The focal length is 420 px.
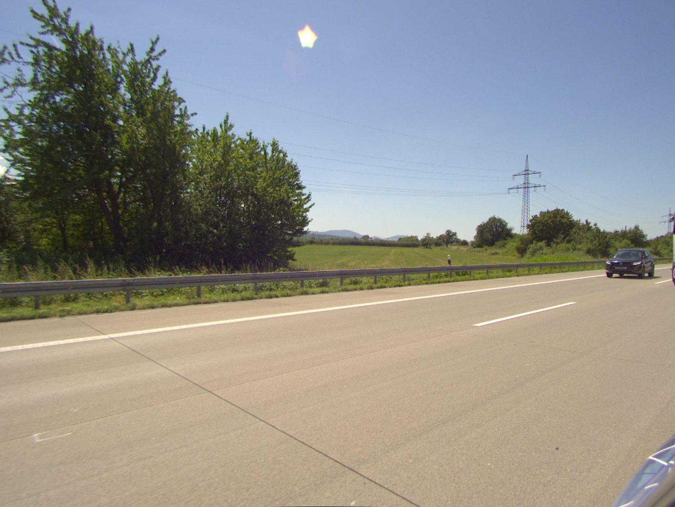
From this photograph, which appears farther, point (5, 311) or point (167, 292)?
point (167, 292)

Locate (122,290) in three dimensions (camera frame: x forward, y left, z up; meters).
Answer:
(13.29, 6.94, -1.16)

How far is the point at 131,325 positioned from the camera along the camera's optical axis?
8151 millimetres

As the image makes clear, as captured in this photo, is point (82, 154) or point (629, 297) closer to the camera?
point (629, 297)

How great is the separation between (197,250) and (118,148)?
620cm

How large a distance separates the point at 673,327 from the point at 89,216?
23.8 metres

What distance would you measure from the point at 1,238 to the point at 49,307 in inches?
472

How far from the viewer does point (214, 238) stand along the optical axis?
20119 mm

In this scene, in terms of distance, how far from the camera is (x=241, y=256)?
2131 centimetres

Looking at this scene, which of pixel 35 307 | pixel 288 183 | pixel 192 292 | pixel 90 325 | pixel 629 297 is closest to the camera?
pixel 90 325

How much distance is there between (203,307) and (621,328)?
915cm

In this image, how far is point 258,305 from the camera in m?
11.0

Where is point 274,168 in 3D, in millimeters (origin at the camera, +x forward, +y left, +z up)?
(22698, 3448, 4466)

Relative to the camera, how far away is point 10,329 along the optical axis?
7.74 m

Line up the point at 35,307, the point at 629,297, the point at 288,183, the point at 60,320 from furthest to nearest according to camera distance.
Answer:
the point at 288,183 → the point at 629,297 → the point at 35,307 → the point at 60,320

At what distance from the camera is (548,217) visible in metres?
75.2

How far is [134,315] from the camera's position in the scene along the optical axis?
9.39 m

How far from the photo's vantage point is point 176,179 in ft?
73.5

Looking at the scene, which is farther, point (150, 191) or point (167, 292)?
point (150, 191)

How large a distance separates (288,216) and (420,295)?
1125 centimetres

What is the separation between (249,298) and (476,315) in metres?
6.52

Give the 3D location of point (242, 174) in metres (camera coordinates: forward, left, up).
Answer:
(24.00, 5.50, 4.37)

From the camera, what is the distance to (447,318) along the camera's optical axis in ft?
29.9
